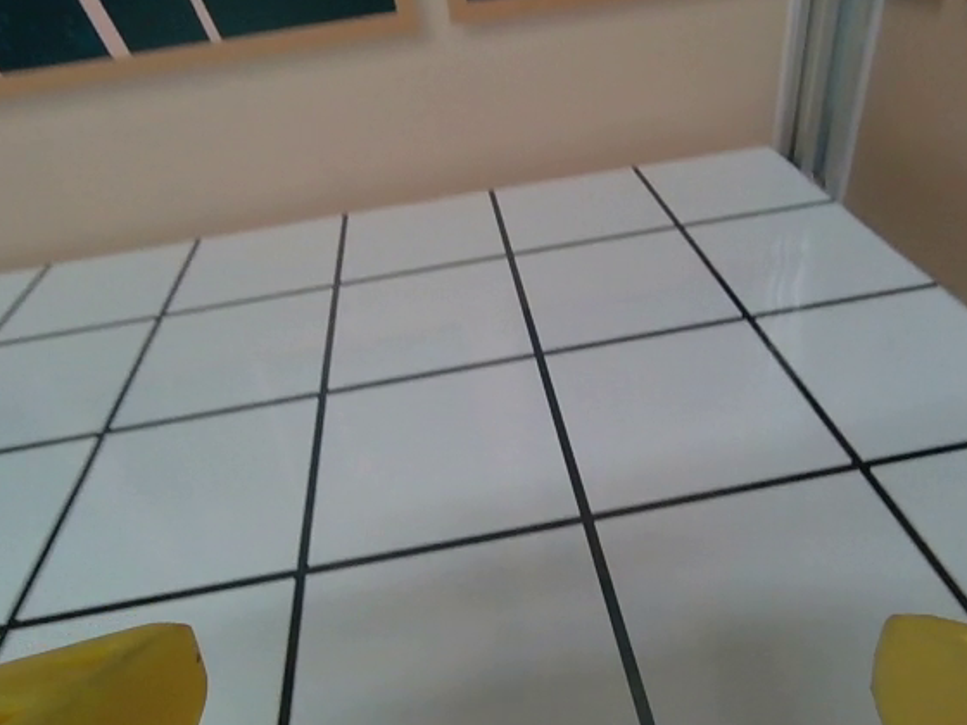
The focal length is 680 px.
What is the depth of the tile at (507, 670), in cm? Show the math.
Physical size ≈ 9.6 cm
Endpoints: (299, 670), (620, 670)
Size in the image = 620 - 299 = 321 px
Depth = focal length * physical size / size in the image = 680 * 9.6 / 321 = 20.3 cm
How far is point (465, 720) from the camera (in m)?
0.187
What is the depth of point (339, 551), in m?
0.238
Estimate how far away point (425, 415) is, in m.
0.290
